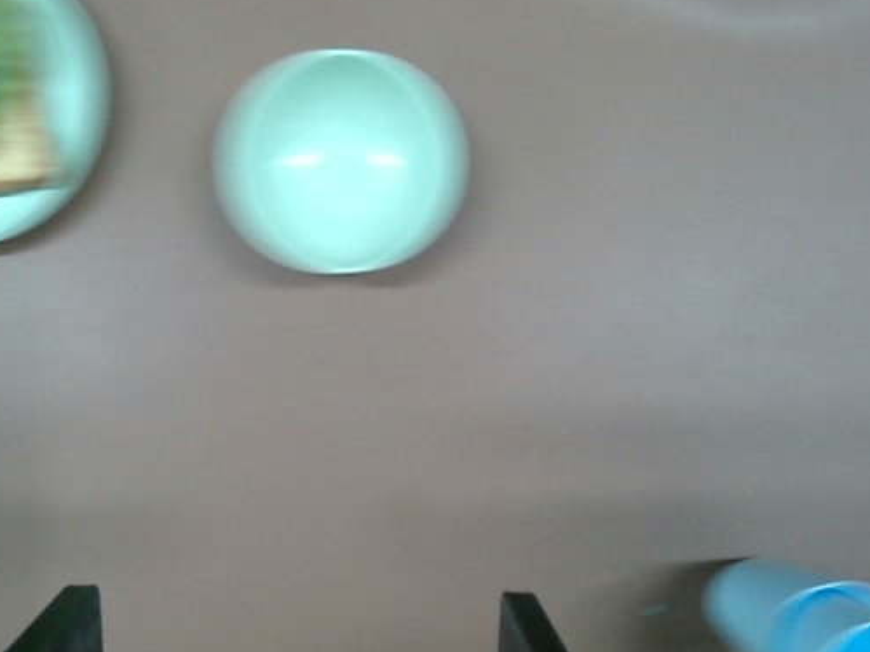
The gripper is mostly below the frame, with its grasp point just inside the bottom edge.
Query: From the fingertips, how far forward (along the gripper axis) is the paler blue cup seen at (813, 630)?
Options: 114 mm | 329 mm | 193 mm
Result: 193 mm
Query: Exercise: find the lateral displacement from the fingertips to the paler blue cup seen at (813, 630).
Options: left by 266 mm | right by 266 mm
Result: right by 266 mm
